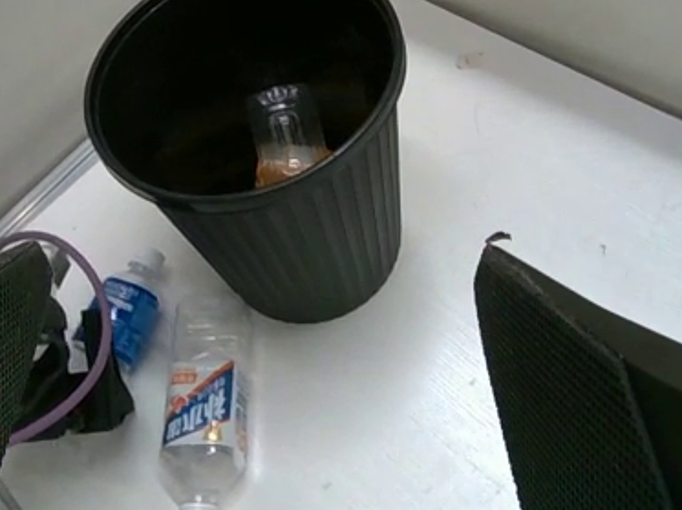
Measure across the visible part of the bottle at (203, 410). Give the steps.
Physical size ≈ 6.6 cm
Edges: (167, 407), (245, 415)
Size in pixels = √((245 − 167)² + (415 − 407)²) = 78 px
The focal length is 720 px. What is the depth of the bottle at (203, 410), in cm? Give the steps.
Distance from the camera = focal length × physical size ÷ size in pixels = 720 × 6.6 ÷ 78 = 60.9 cm
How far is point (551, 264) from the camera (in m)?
0.665
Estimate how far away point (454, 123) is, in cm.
77.6
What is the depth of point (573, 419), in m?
0.096
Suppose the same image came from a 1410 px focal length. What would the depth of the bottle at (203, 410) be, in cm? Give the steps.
Distance from the camera = focal length × physical size ÷ size in pixels = 1410 × 6.6 ÷ 78 = 119.3 cm
